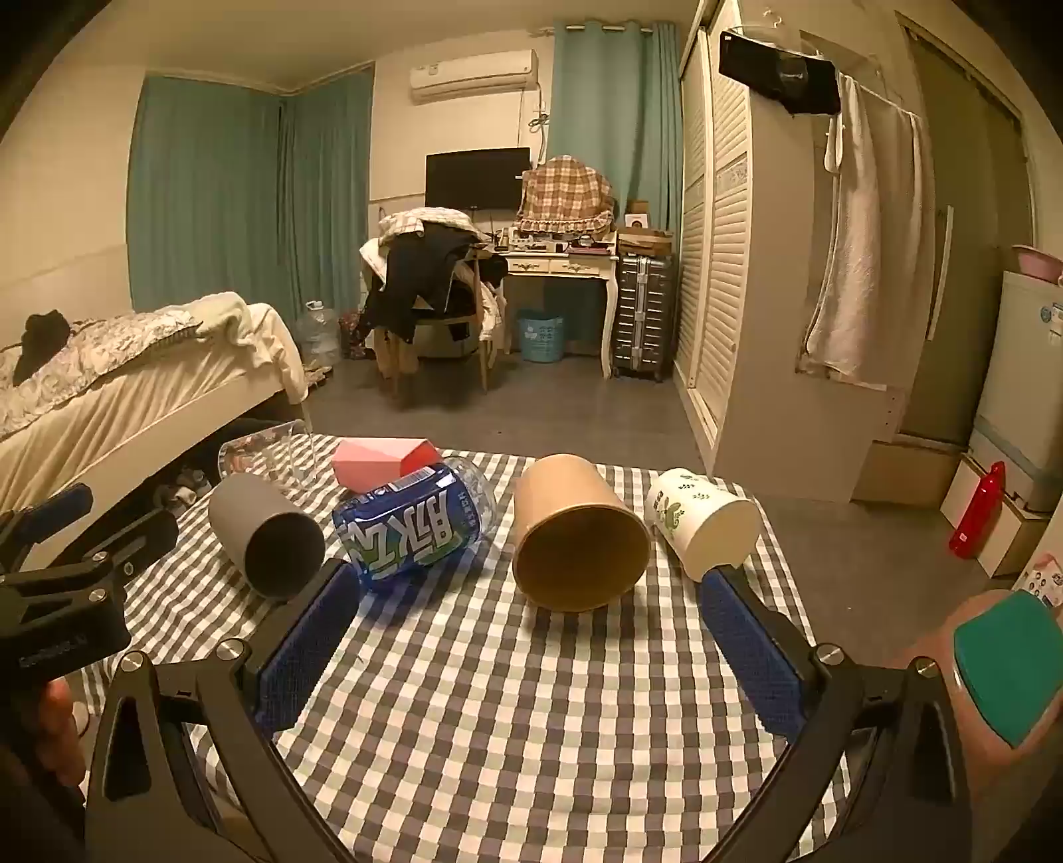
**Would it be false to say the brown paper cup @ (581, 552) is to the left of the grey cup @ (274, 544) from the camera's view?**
yes

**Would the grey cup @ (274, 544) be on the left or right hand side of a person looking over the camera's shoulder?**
left

